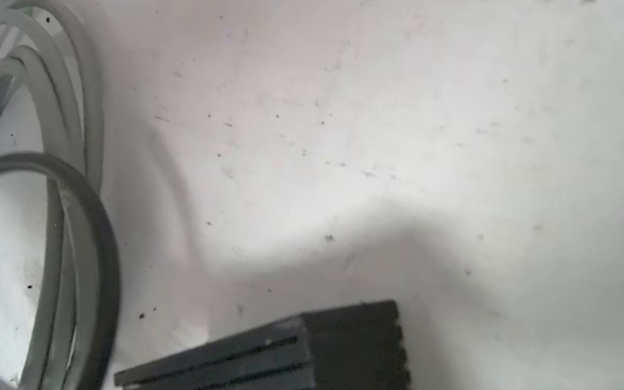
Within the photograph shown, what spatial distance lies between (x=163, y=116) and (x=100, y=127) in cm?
3.6

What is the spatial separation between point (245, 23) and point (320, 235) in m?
0.065

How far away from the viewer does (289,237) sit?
0.136m

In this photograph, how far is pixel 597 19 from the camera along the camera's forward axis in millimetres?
90

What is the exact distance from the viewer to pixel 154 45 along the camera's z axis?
189mm

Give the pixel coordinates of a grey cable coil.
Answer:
[14,207]

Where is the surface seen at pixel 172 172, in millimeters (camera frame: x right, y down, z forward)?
(-43, -7, 174)

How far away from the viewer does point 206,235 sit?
159 mm

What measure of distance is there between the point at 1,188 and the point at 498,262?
0.836 ft

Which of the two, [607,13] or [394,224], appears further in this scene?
[394,224]

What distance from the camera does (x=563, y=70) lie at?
0.306 ft

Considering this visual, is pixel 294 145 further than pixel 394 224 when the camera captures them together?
Yes

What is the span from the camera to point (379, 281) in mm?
116

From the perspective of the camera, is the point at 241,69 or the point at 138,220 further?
the point at 138,220

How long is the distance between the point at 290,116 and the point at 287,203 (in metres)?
0.021

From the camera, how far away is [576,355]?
0.088m

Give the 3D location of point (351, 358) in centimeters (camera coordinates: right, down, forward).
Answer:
(0.7, 2.7, 9.7)

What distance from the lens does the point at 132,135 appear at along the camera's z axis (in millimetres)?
194
